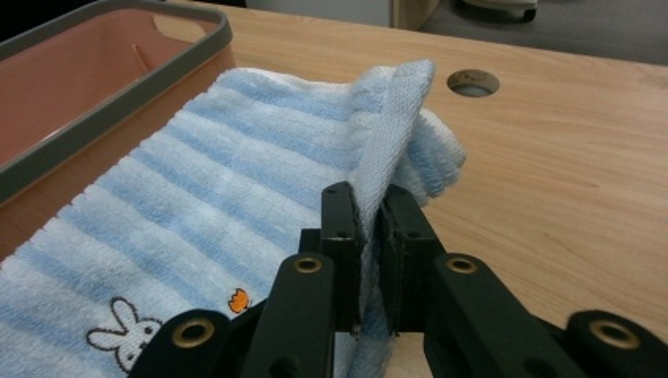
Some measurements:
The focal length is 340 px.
**Question:** What distance is the bunny pic at <126, 340> from the camera at?
**Answer:** Approx. 0.108 metres.

**Question:** Is pixel <95, 33> more distant from the camera than 0.24 metres? Write 1 for yes and 0 for no.
**Answer:** 1

**Question:** What is the Euclidean distance between the bunny pic at <126, 340> and pixel <196, 273>?
**Answer:** Approx. 0.030 metres.

**Question:** Depth order question: does pixel <473, 148> come after pixel <123, 49> going away from the camera? Write 1 for yes and 0 for no.
**Answer:** 0

**Question:** Where along the depth axis is pixel <196, 273>, counting from the camera?
**Answer:** Approx. 0.129 metres.

**Question:** Depth reading at pixel <642, 248>?
**Answer:** Approx. 0.205 metres.

**Question:** How far does pixel <423, 312> lie from the point of view of this shot?
**Answer:** Approx. 0.077 metres.

**Question:** What's the z-distance of pixel <571, 49> from the camera?
**Answer:** Approx. 1.343 metres.

